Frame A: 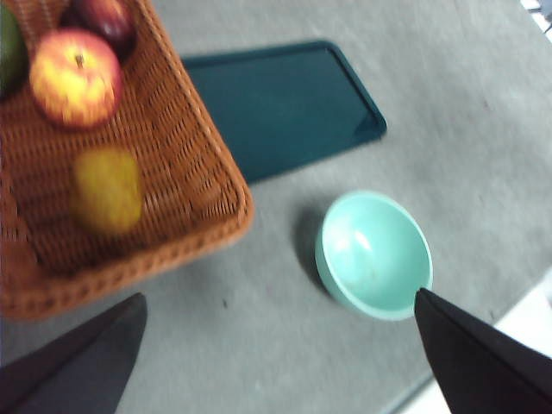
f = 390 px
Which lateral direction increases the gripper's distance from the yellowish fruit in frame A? right
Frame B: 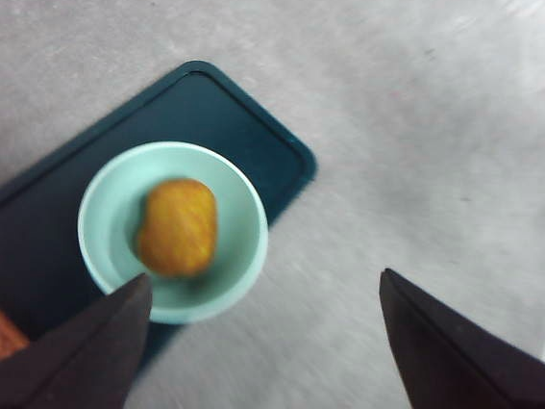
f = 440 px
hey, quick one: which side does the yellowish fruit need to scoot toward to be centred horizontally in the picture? right
